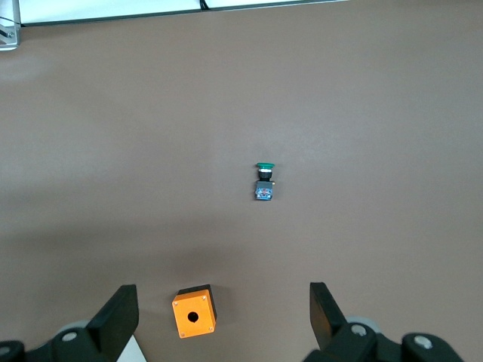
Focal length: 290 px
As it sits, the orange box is 6.3 centimeters tall.
